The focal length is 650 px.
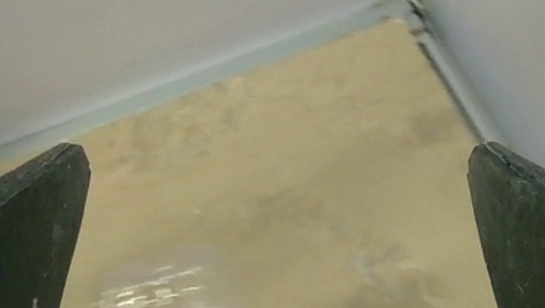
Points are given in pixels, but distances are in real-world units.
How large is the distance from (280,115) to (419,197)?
17.2 centimetres

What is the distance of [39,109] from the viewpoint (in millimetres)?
725

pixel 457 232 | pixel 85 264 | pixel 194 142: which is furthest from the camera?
pixel 194 142

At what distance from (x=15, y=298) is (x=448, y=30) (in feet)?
2.247

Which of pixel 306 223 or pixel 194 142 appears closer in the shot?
pixel 306 223

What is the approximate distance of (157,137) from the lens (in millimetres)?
711

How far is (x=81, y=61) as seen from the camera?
68.2cm

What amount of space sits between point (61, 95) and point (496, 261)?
0.653 meters

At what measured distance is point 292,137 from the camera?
2.235 ft

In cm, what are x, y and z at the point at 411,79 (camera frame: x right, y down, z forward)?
(15.1, -8.1, 69.0)

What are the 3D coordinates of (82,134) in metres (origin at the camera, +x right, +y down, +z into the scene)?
(-0.213, -0.023, 0.728)

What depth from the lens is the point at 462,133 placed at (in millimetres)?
650

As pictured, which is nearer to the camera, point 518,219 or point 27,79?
point 518,219

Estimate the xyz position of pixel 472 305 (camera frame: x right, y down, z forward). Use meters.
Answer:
(0.174, 0.131, 0.570)

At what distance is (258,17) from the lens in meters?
0.716

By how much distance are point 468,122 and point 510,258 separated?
0.562 m

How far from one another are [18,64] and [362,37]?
14.67 inches

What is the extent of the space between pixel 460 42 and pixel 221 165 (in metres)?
0.299

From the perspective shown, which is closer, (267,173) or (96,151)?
(267,173)

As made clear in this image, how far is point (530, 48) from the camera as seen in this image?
55.4 cm

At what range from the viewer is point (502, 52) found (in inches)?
24.33

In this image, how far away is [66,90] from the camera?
28.12 inches

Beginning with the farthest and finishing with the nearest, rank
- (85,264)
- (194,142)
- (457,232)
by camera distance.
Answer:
(194,142) > (85,264) > (457,232)
